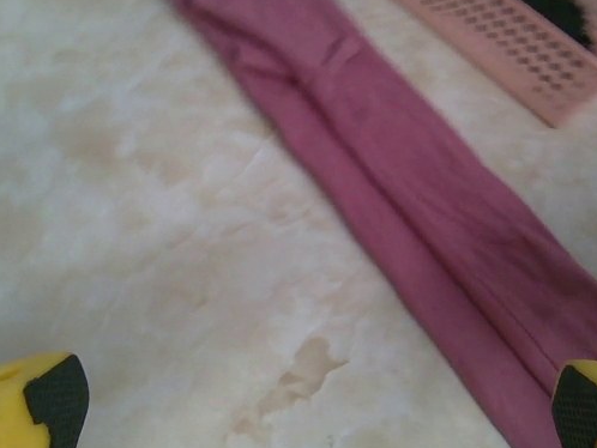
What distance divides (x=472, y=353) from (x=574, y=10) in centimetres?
50.6

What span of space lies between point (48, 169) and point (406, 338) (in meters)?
0.264

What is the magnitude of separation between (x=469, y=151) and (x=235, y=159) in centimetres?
20.9

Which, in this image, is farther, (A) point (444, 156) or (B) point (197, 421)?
(A) point (444, 156)

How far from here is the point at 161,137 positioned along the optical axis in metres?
0.357

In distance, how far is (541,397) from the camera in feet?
0.998

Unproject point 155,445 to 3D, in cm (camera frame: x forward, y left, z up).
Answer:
(24.4, 7.3, -11.2)

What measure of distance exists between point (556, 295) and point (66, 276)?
0.339 m

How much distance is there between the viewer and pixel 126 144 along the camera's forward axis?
1.135 feet

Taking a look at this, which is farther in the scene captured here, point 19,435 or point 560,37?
point 560,37

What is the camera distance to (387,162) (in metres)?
0.384

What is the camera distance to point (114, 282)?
287mm

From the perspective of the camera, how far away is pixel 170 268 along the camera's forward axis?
0.300 m

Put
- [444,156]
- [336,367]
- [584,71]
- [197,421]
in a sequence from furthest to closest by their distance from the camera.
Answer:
[584,71]
[444,156]
[336,367]
[197,421]

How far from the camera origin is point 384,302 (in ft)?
1.055

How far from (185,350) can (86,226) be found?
0.103m

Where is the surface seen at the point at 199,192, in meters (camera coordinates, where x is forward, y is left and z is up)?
(0.337, 0.070, 0.023)

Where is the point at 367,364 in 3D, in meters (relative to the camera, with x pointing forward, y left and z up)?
(0.294, -0.043, -0.087)

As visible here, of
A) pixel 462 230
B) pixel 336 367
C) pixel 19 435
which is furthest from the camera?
pixel 462 230

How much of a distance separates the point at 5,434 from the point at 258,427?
202 millimetres

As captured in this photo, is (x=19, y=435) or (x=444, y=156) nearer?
(x=19, y=435)

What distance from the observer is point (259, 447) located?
0.835 ft

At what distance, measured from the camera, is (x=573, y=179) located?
448mm
